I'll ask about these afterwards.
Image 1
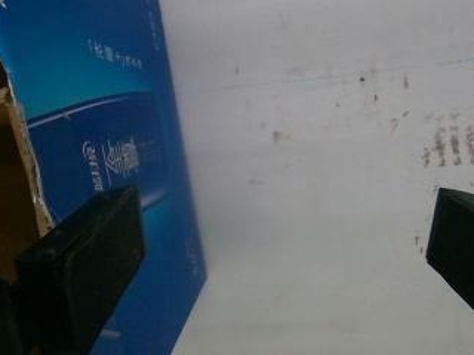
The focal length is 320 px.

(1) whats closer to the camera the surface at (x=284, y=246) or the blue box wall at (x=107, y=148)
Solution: The blue box wall at (x=107, y=148)
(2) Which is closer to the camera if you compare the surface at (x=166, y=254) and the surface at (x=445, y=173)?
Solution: The surface at (x=166, y=254)
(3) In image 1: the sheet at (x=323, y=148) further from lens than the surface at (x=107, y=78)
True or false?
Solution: True
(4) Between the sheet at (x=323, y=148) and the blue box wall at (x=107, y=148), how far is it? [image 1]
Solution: Approx. 6.4 inches
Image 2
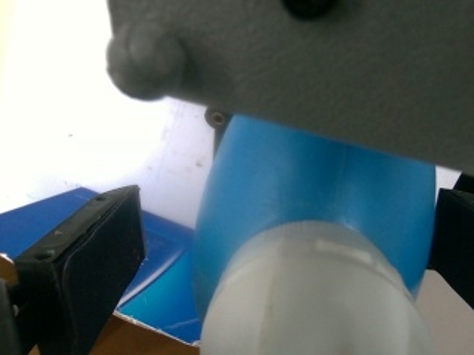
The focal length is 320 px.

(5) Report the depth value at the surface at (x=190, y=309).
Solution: Approx. 9.8 inches
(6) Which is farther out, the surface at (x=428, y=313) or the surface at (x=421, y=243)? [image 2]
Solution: The surface at (x=428, y=313)
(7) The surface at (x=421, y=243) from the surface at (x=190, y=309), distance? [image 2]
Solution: Approx. 8.2 inches
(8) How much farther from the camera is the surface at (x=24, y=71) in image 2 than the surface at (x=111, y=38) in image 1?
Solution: 8.4 inches
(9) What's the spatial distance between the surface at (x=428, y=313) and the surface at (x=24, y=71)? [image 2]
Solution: Approx. 21.5 inches
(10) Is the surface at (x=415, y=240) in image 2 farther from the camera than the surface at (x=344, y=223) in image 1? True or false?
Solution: False
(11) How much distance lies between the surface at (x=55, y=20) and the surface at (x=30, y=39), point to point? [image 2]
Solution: Approx. 1.5 inches
